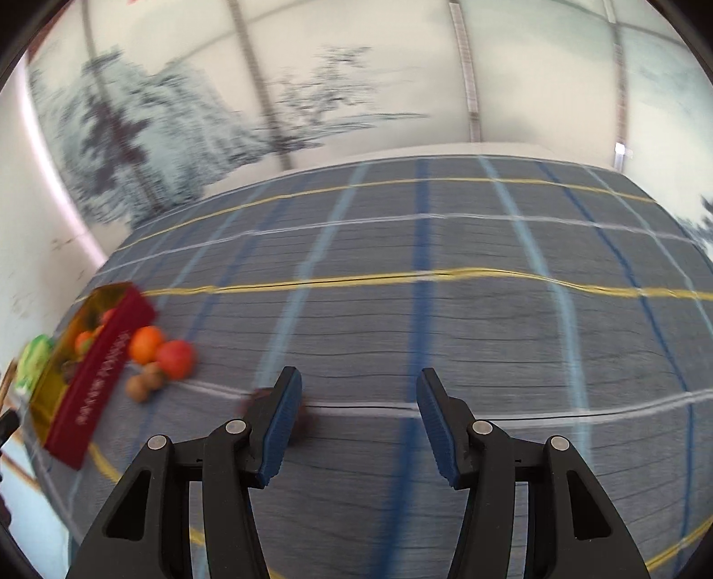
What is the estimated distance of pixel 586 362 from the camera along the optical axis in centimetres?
12.7

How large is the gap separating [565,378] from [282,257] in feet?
0.902

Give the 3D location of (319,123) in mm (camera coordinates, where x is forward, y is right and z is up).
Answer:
(596, -92, 414)

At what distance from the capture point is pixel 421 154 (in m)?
0.458

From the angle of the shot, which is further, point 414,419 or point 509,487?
point 414,419

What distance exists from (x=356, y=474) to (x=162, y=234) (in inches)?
25.02

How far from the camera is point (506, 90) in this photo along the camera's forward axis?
1.484 feet

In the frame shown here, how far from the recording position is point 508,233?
0.237 meters

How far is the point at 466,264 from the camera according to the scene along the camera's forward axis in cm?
21.6

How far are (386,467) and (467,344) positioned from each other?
0.090 meters

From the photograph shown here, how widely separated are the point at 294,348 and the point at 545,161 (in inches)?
19.48

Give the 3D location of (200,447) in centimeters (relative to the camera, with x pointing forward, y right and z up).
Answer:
(6.2, -4.6, -4.6)

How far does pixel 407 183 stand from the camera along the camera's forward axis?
1.190ft

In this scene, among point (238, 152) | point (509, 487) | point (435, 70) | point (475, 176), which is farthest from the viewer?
point (238, 152)

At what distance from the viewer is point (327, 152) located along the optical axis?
2.122ft

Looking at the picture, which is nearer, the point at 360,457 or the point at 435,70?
the point at 360,457

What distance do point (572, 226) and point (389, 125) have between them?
19.73 inches

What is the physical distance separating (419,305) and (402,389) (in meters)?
0.066

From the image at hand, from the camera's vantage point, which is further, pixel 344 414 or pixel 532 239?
pixel 532 239

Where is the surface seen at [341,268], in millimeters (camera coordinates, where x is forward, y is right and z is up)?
(249, -13, 19)

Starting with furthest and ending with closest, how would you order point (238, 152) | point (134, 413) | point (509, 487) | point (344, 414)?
point (238, 152) > point (134, 413) > point (344, 414) > point (509, 487)

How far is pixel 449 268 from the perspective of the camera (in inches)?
8.56

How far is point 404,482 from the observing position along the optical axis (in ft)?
0.366
